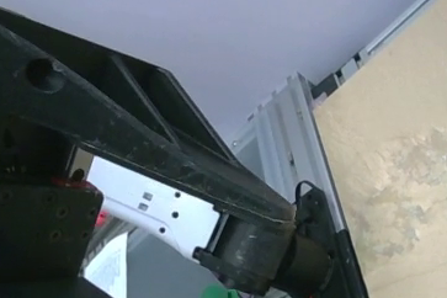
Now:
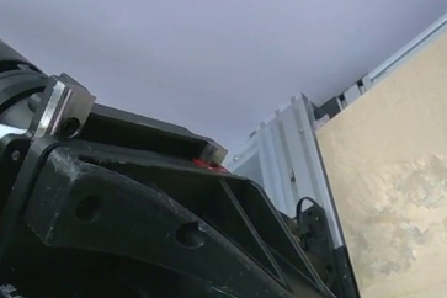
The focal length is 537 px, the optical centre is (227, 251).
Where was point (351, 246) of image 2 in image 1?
[353, 229]
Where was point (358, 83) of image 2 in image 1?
[355, 57]
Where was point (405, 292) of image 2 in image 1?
[410, 275]
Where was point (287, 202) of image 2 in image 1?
[287, 187]
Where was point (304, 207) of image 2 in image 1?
[303, 191]
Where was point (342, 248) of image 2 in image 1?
[344, 231]
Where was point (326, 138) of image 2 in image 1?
[324, 117]
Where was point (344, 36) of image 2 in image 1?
[336, 9]
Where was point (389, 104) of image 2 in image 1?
[387, 77]
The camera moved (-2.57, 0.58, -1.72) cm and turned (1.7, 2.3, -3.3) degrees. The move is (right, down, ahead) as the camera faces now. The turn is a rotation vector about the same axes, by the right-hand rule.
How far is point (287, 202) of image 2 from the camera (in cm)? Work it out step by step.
Same point in image 1: (287, 187)
Lens distortion: small
Corrected for the turn = (287, 187) rotated by (-1.7, -2.3, 3.3) degrees = (268, 206)
Parallax in x = 268 - 287 = -19 px
Pixels from centre = 268 - 227 = 41 px
Depth = (focal length × move right - pixels from centre × move ahead) / parallax = (537 × (-2.57) - 41 × (-1.72)) / (-19) = (-1380.09 - (-70.52)) / (-19) = -1309.57 / (-19) = 68.9 cm
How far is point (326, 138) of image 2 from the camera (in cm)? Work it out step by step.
Same point in image 1: (324, 117)
Lens distortion: small
Corrected for the turn = (324, 117) rotated by (-1.7, -2.3, 3.3) degrees = (308, 140)
Parallax in x = 308 - 326 = -18 px
Pixels from centre = 308 - 227 = 81 px
Depth = (focal length × move right - pixels from centre × move ahead) / parallax = (537 × (-2.57) - 81 × (-1.72)) / (-18) = (-1380.09 - (-139.32)) / (-18) = -1240.77 / (-18) = 68.9 cm
